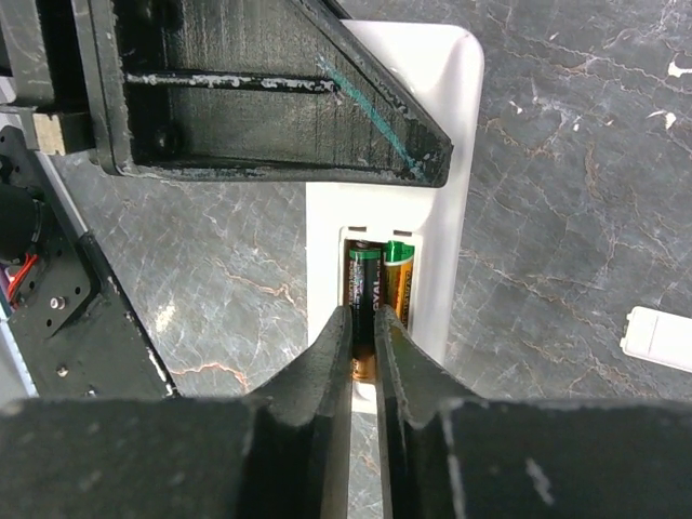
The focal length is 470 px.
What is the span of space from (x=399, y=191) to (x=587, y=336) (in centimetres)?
15.3

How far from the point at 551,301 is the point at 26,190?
1.332ft

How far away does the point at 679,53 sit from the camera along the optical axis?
0.22 metres

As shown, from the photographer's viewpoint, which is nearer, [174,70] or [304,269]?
[174,70]

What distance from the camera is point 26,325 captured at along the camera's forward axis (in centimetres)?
40.1

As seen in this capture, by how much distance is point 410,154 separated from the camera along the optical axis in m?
0.12

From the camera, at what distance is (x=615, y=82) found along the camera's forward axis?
0.761 feet

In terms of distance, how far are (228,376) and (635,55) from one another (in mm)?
303

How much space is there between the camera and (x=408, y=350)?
0.336ft

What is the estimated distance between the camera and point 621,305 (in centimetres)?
22.1

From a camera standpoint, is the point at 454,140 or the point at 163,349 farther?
the point at 163,349

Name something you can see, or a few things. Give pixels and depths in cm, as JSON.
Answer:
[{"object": "grey marbled table", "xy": [616, 162], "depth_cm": 22.8}]

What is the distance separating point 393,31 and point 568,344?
180mm

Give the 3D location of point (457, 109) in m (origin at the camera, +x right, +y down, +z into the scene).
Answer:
(0.030, -0.040, 0.122)

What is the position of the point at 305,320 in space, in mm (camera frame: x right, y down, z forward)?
(-25, 38, 296)

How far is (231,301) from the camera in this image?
0.32 m

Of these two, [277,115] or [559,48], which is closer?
[277,115]

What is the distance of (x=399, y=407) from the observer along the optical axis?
0.07 m
